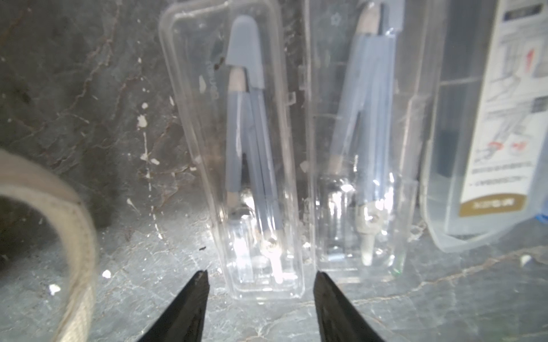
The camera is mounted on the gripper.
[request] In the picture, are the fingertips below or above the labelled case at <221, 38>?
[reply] below
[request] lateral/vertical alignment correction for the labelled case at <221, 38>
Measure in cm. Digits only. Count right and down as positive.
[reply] -1.9, -9.8
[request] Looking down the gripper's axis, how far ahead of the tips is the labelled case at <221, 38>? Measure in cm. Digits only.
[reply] 3.3
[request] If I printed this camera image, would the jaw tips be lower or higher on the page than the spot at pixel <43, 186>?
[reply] lower
